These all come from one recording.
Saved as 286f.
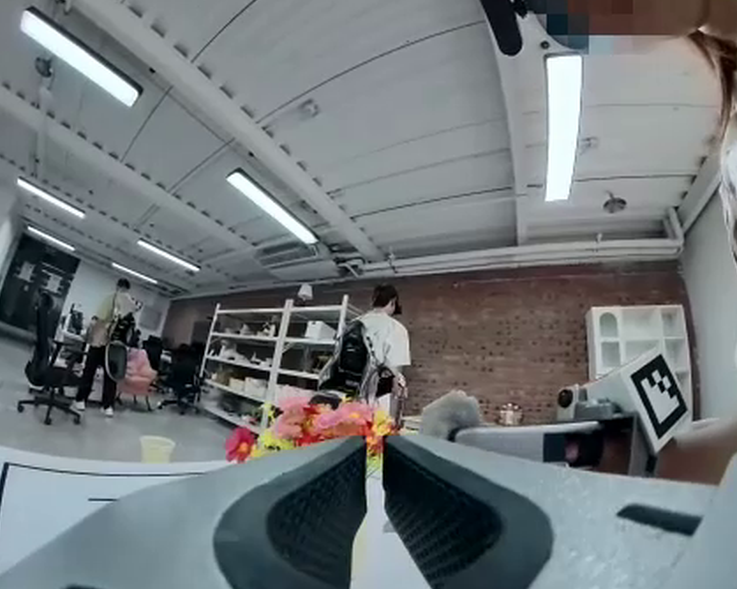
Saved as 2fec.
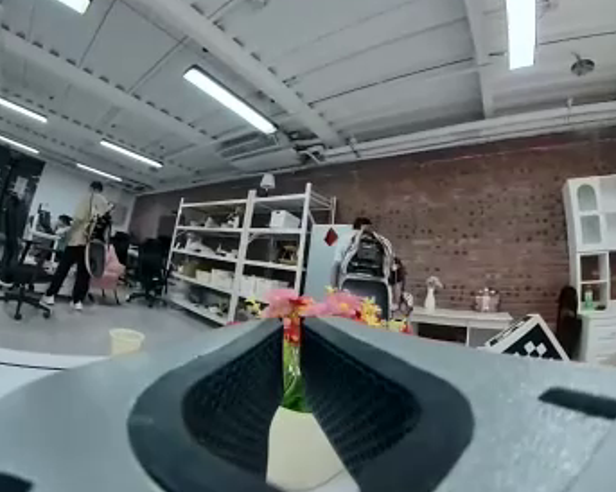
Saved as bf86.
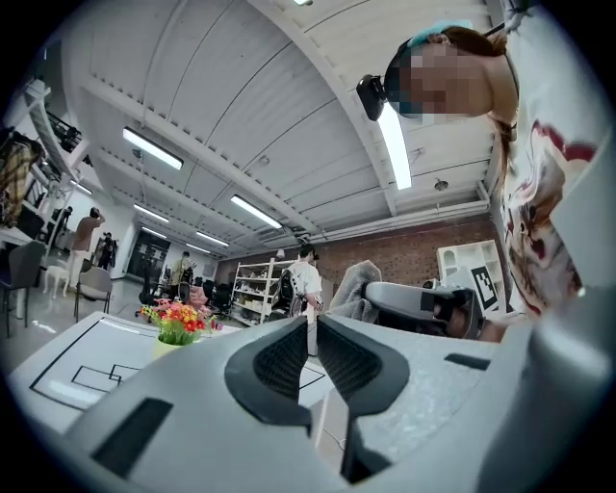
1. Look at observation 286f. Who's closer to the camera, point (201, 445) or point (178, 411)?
point (201, 445)
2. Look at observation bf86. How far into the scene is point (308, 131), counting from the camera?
5.2ft
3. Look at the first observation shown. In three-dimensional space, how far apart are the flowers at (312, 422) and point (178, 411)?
16.0ft
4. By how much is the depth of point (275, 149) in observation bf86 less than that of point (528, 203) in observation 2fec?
1.8ft
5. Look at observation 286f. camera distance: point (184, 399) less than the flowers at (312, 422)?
no
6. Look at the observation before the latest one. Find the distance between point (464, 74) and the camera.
7.0ft
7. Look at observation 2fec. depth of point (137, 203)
19.5ft
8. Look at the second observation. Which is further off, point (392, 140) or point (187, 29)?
point (392, 140)
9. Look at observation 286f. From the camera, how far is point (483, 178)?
7.6ft
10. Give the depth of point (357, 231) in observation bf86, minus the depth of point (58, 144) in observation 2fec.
-3.0ft
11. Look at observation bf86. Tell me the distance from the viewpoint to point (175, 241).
15.0ft
